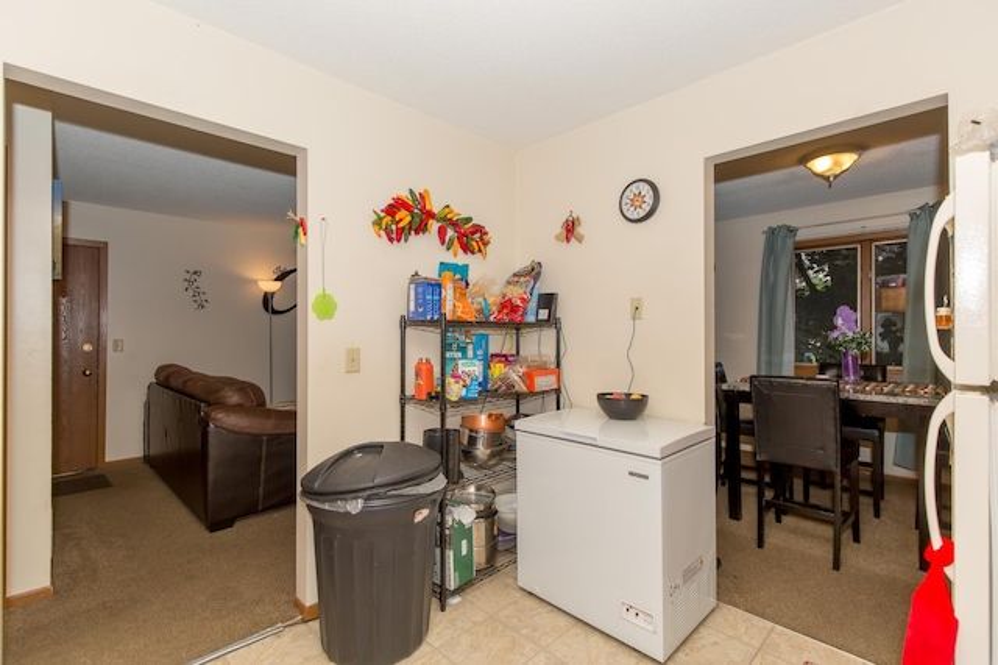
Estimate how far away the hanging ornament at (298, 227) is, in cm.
212.9
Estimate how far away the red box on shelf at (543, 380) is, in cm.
268.9
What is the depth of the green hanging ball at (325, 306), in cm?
217.2
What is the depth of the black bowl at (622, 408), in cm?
228.0
